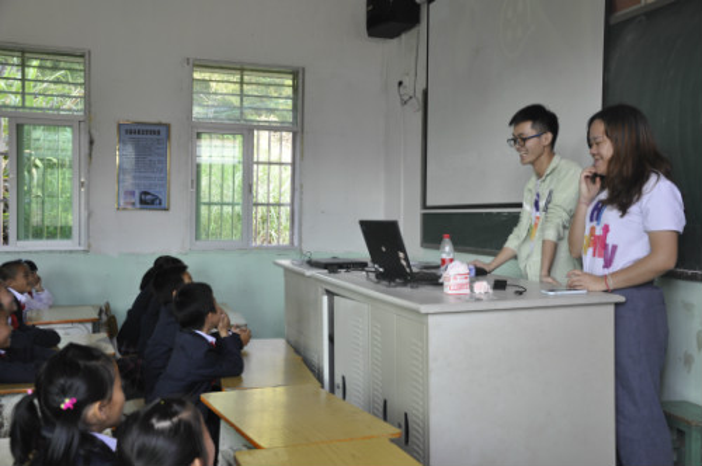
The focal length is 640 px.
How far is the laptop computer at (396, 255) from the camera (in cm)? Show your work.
Endpoints: (359, 221), (439, 283)
Physical span ≈ 38.4 cm
Span in pixels = √((439 - 359)² + (283 - 221)²) = 101 px
Distance = focal length · physical span / span in pixels = 640 · 38.4 / 101 = 243.3 cm
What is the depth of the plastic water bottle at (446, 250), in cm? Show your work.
Endpoints: (444, 233), (445, 268)
Physical span ≈ 14.7 cm
Span in pixels = √((445 - 444)² + (268 - 233)²) = 35 px
Distance = focal length · physical span / span in pixels = 640 · 14.7 / 35 = 268.8 cm
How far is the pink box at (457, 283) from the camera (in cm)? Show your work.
Endpoints: (443, 284), (470, 284)
Physical span ≈ 8.9 cm
Span in pixels = 470 - 443 = 27 px
Distance = focal length · physical span / span in pixels = 640 · 8.9 / 27 = 211.0 cm
